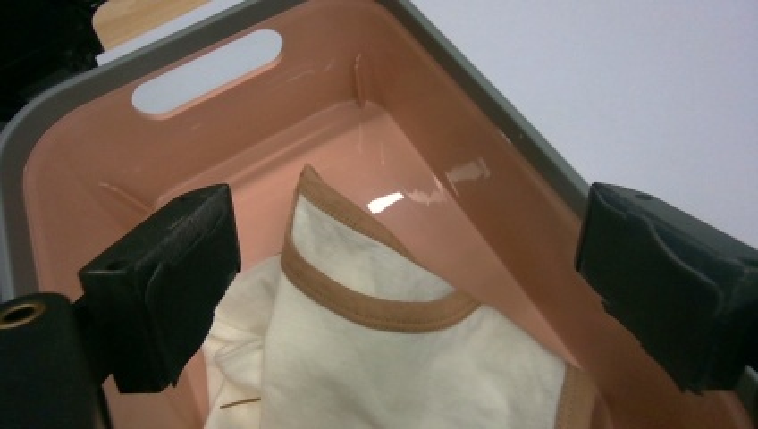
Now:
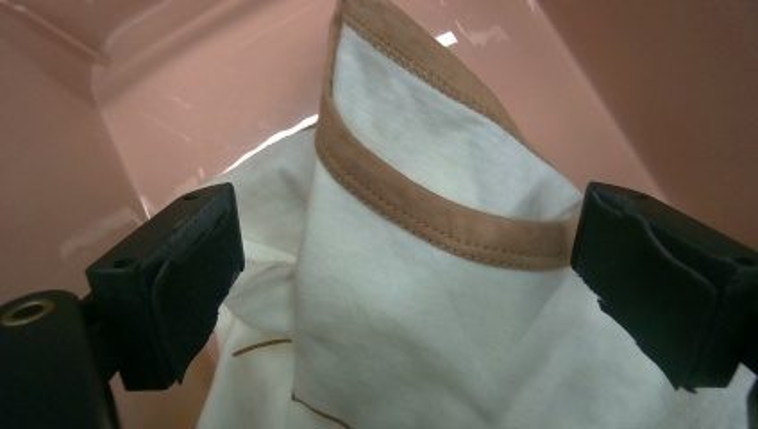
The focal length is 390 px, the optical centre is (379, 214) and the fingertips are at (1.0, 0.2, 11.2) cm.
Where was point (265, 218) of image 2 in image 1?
[250, 313]
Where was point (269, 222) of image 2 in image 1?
[252, 315]
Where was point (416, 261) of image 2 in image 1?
[338, 329]
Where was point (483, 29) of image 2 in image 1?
[410, 192]
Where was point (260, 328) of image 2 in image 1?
[239, 383]
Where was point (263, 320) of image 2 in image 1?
[242, 377]
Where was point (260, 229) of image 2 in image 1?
[246, 321]
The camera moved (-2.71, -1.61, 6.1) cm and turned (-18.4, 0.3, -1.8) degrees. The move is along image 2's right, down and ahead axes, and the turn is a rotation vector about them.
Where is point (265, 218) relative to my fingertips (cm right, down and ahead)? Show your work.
In image 1: (250, 313)
Lens distortion: small
Corrected for the turn = (250, 313) rotated by (18.4, -0.3, 1.8) degrees = (250, 182)
Parallax in y = 182 - 218 = -36 px
Pixels from centre = 182 - 214 = -32 px
Depth = (focal length * move down - pixels from centre * move ahead) / parallax = (390 * (-1.61) - (-32) * 6.1) / (-36) = (-627.9 - (-195.2)) / (-36) = -432.7 / (-36) = 12.0 cm
Right of the camera = (x - centre x) * depth / focal length = (265 - 379) * 12.0 / 390 = -3.5 cm
Down from the camera = (y - centre y) * depth / focal length = (218 - 214) * 12.0 / 390 = 0.1 cm
From the fingertips = (right, down, depth) - fingertips = (-3.5, 0.1, 12.0) - (1.0, 0.2, 11.2) = (-4.5, -0.1, 0.8) cm
Would the fingertips close on that exact spot? maybe
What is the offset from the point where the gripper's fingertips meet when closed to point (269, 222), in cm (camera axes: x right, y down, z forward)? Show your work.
In image 1: (252, 315)
Lens distortion: small
Corrected for the turn = (252, 315) rotated by (18.4, -0.3, 1.8) degrees = (252, 184)
Parallax in y = 184 - 222 = -38 px
Pixels from centre = 184 - 214 = -30 px
Depth = (focal length * move down - pixels from centre * move ahead) / parallax = (390 * (-1.61) - (-30) * 6.1) / (-38) = (-627.9 - (-183)) / (-38) = -444.9 / (-38) = 11.7 cm
Right of the camera = (x - centre x) * depth / focal length = (269 - 379) * 11.7 / 390 = -3.3 cm
Down from the camera = (y - centre y) * depth / focal length = (222 - 214) * 11.7 / 390 = 0.2 cm
From the fingertips = (right, down, depth) - fingertips = (-3.3, 0.2, 11.7) - (1.0, 0.2, 11.2) = (-4.3, 0.0, 0.5) cm
Would the fingertips close on that exact spot? maybe
